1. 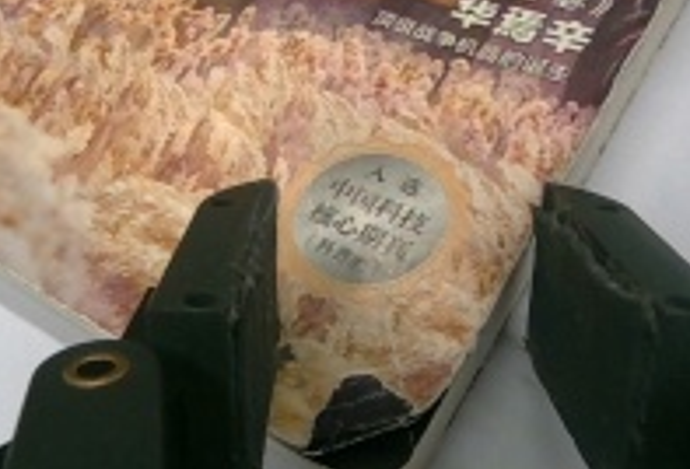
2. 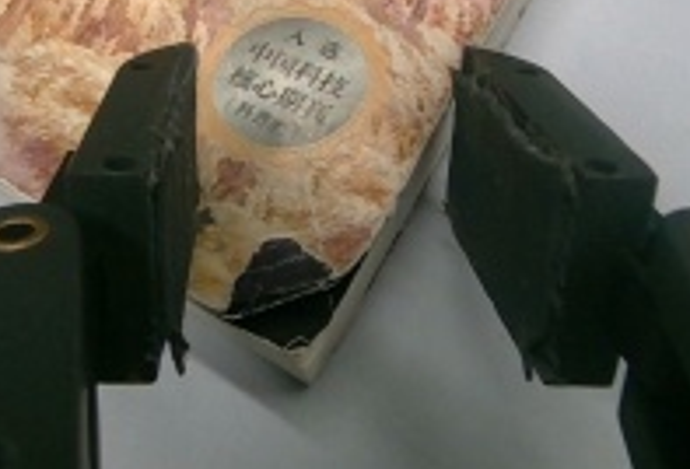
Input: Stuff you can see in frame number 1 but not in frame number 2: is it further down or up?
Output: Up
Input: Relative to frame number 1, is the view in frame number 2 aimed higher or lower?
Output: Lower
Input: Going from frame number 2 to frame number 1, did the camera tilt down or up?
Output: Up
